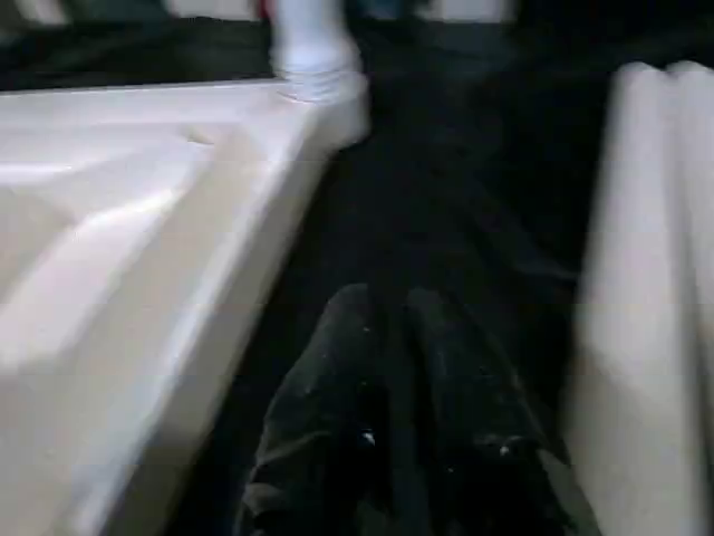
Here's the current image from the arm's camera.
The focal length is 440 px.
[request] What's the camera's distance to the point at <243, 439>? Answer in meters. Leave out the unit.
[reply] 0.167
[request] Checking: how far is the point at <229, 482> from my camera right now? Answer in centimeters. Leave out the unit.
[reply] 15.8
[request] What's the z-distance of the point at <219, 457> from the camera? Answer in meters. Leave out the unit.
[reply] 0.164
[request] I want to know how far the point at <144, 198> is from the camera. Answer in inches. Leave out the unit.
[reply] 10.9
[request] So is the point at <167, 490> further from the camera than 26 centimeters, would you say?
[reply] no
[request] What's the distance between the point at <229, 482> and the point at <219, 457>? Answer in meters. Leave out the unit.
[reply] 0.011
